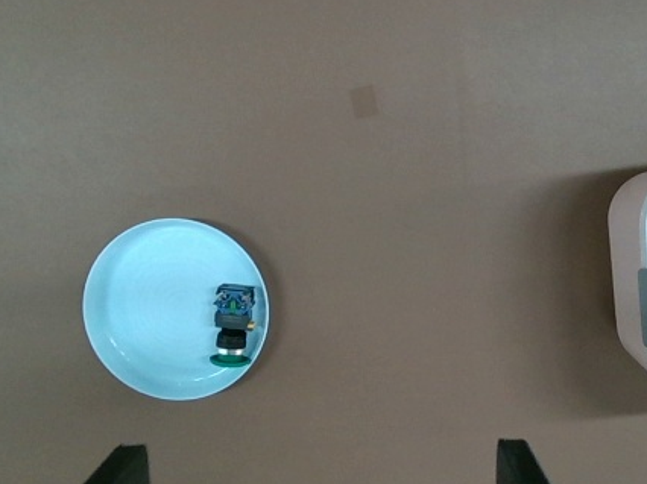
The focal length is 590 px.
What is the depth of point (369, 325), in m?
0.601
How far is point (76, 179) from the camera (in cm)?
58.6
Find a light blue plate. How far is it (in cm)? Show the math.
Position in the image: (154, 279)
Edge pixels: (84, 309), (266, 309)
Span in pixels = 266 - 84 = 182 px
Actual span ~ 18.2 cm
Distance from the camera = focal length * actual span / span in pixels = 590 * 18.2 / 182 = 59.0 cm
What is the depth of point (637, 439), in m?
0.612
